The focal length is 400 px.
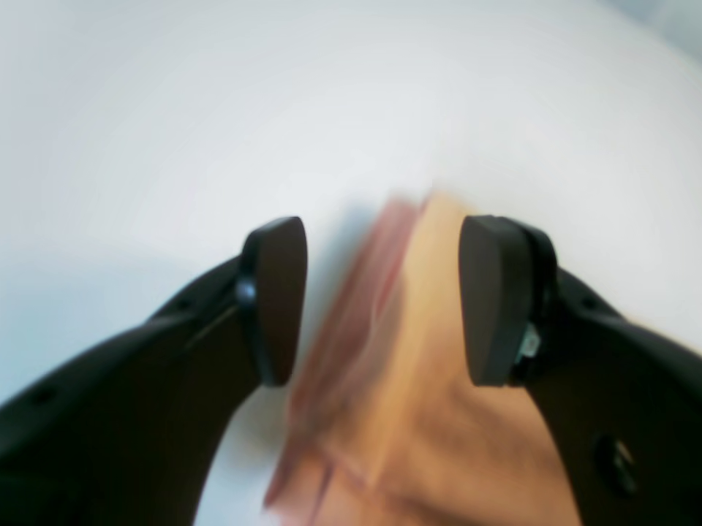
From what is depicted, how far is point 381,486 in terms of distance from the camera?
5.28 inches

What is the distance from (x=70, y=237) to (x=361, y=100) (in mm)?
174

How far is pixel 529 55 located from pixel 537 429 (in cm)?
34.4

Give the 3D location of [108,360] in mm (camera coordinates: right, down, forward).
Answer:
(-37, 15, 66)

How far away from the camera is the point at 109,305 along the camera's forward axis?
0.148 m

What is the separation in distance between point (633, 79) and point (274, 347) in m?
0.480

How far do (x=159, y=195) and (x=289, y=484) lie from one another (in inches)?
5.01

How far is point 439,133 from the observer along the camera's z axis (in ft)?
0.841

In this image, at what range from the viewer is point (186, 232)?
0.171 meters

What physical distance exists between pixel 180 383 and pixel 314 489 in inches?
3.12

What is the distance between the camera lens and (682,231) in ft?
0.859

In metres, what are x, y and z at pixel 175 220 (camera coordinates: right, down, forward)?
(-0.072, -0.017, 0.173)

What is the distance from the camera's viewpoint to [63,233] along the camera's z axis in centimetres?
15.9

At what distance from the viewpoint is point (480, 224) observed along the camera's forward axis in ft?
0.321

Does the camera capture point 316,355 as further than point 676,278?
No

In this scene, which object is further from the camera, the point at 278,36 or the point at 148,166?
the point at 278,36

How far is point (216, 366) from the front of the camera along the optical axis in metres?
0.082

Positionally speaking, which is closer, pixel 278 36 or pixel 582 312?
pixel 582 312

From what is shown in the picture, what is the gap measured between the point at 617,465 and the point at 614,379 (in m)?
0.015

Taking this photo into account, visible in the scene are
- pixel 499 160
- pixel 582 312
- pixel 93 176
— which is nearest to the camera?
pixel 582 312

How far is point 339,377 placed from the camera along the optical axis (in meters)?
0.152

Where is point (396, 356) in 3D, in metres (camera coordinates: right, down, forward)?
(0.019, 0.038, 0.162)

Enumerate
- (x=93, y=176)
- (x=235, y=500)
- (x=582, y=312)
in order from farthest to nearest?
(x=93, y=176) → (x=235, y=500) → (x=582, y=312)
